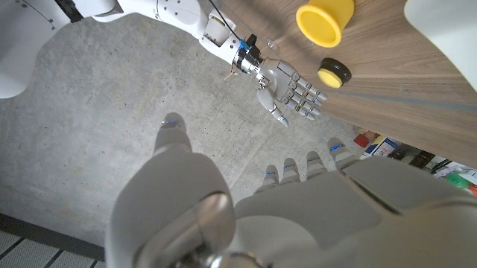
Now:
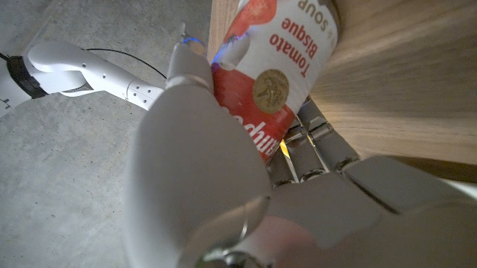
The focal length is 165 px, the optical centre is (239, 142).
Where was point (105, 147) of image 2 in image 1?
[134, 89]
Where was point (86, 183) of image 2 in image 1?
[124, 124]
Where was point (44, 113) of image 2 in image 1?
[77, 57]
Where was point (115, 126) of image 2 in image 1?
[141, 67]
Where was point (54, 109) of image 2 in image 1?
[85, 53]
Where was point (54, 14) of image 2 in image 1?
out of view
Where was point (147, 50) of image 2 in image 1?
out of view
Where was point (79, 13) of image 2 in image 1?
out of view
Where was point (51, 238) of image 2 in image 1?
[105, 170]
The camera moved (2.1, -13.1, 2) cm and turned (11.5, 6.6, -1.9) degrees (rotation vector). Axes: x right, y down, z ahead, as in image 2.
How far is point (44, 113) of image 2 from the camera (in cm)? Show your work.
Match in image 1: (77, 57)
Lens distortion: small, but non-square pixels can throw off triangulation
Depth ≈ 76.5 cm
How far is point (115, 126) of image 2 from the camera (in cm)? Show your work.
Match in image 1: (141, 67)
Lens distortion: small, but non-square pixels can throw off triangulation
Depth ≈ 84.4 cm
